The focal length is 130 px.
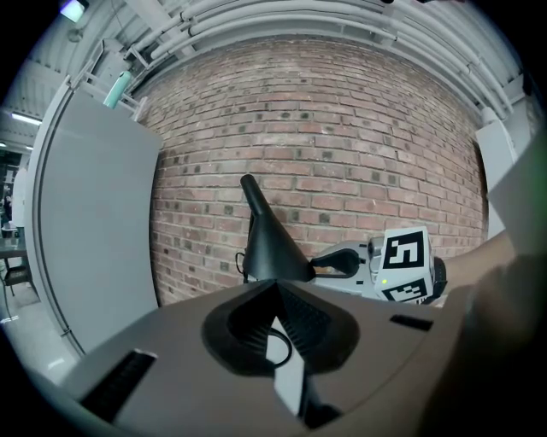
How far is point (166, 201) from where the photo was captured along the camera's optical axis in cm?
54.0

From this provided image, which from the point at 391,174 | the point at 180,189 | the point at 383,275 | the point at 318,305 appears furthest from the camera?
the point at 180,189

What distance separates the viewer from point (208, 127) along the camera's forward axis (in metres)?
0.503

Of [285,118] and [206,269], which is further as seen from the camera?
[206,269]

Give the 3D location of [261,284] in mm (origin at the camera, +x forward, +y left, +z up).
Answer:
(96, 10, -53)

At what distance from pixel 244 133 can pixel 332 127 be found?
1.177ft

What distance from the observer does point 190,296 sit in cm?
52.6

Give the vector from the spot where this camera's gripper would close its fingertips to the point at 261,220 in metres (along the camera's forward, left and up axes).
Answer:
(0.159, 0.035, 0.049)

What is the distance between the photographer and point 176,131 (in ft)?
1.755

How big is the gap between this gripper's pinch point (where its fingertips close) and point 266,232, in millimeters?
146

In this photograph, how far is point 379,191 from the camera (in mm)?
407

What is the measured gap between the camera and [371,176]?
0.412 meters

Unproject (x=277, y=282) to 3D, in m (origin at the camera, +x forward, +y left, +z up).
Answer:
(0.100, -0.002, -0.054)

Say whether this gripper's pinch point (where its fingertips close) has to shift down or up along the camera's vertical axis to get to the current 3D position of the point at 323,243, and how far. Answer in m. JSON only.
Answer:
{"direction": "down", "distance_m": 0.037}

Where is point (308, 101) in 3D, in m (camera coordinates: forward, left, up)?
(0.438, -0.146, 0.514)

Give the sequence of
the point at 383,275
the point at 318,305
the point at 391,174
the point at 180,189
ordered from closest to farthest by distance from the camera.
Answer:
the point at 318,305, the point at 383,275, the point at 391,174, the point at 180,189

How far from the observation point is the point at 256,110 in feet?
1.544

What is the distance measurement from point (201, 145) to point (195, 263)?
0.548m

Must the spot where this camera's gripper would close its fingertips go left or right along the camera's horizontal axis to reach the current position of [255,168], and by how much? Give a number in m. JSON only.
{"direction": "left", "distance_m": 0.080}

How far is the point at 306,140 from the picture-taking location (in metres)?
0.445

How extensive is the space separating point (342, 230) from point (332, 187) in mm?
161

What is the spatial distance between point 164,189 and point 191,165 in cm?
20.8

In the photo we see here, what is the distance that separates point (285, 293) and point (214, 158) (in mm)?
582

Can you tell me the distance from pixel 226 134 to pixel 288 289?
0.627 metres

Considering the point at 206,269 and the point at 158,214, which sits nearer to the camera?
the point at 206,269

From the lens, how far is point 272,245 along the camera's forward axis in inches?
9.33

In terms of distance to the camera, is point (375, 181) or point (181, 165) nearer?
point (375, 181)
